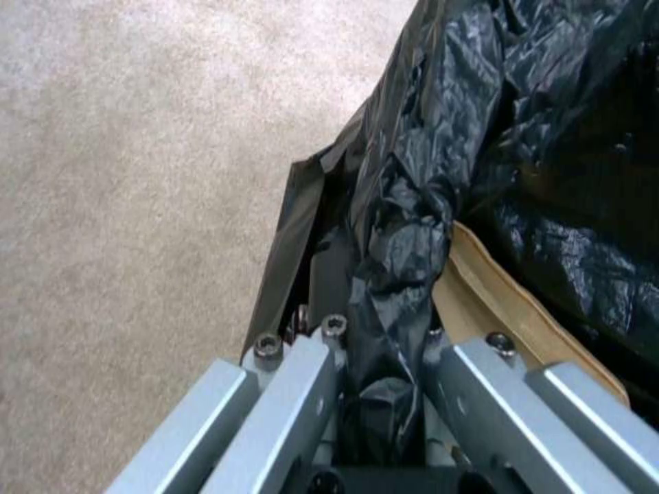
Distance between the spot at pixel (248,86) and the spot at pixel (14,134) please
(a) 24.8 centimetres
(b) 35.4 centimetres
b
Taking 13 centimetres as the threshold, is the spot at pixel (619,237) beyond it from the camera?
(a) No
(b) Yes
b
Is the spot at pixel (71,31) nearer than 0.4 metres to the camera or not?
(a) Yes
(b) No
b
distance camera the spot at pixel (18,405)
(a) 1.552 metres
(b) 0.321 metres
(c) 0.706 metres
b
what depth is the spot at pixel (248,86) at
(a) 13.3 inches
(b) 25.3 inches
b
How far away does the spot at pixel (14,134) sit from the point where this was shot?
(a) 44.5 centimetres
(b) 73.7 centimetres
a
